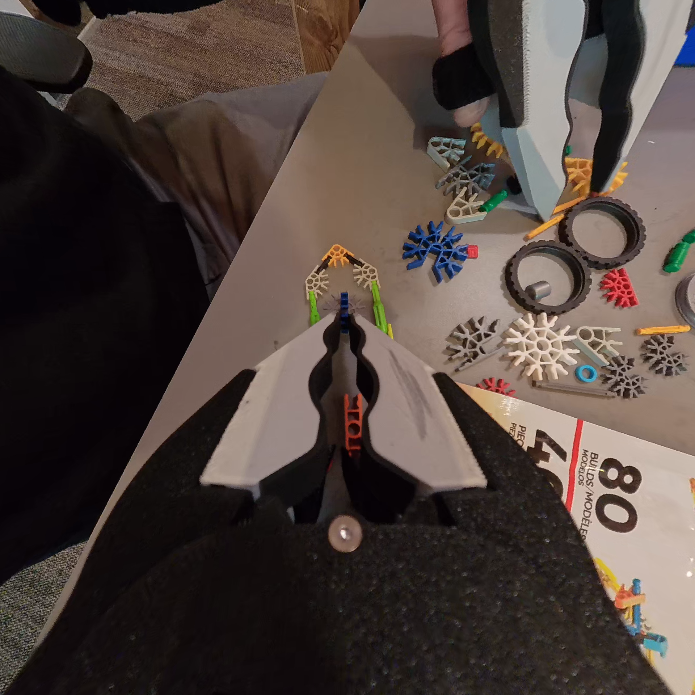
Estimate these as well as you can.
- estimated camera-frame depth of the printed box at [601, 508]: 0.14 metres.
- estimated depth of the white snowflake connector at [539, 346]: 0.16 metres.
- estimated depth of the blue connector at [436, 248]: 0.17 metres.
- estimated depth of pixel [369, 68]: 0.21 metres.
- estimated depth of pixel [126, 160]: 0.30 metres.
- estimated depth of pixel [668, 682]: 0.13 metres.
